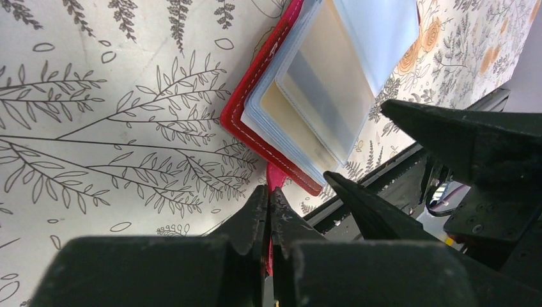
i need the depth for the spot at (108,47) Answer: Approximately 3.6 inches
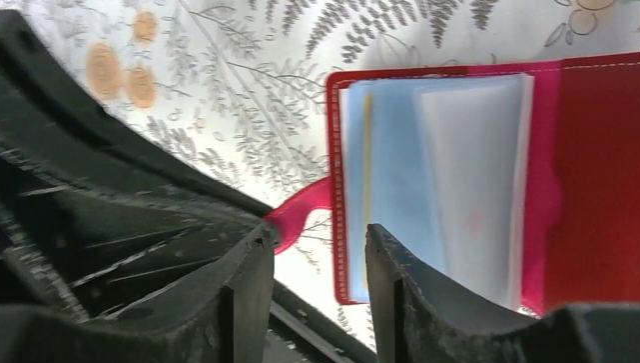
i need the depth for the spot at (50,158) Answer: Approximately 4.7 inches
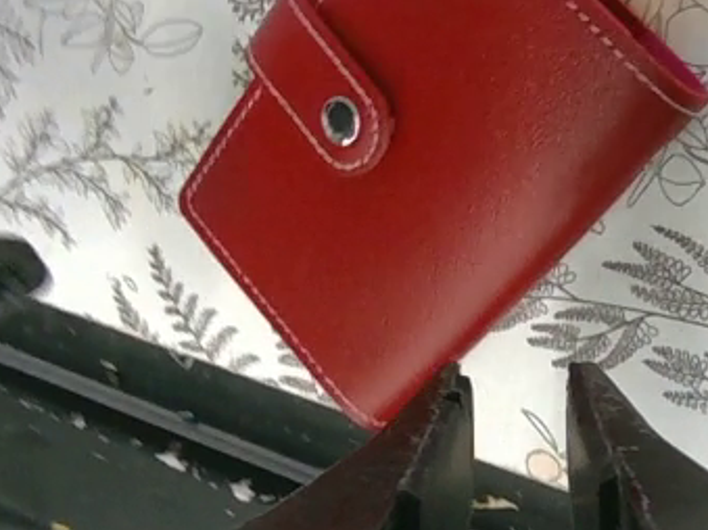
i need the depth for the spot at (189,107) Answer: Approximately 9.4 inches
